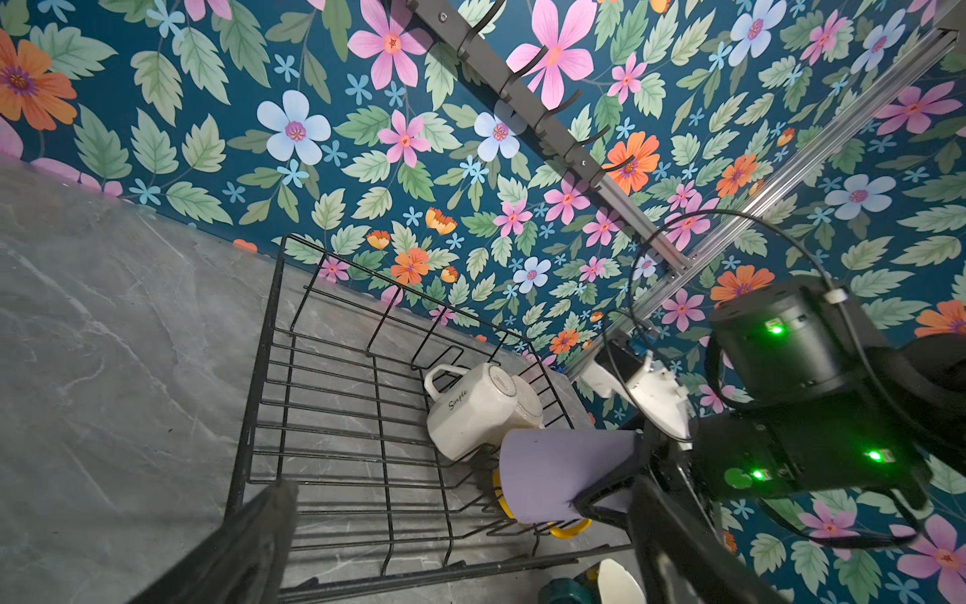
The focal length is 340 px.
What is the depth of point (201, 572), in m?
0.064
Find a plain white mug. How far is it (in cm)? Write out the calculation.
Position in the image: (491, 403)
Opposite edges: (468, 369), (493, 444)
Apparent size = sqrt((493 - 468)^2 + (444 - 369)^2) = 79 px
Physical size: about 9.5 cm
Depth = focal length * physical size / apparent size = 340 * 9.5 / 79 = 40.9 cm
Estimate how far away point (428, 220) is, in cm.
59.6
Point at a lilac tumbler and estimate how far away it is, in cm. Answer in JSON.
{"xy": [551, 462], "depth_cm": 31.5}
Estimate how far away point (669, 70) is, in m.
0.535
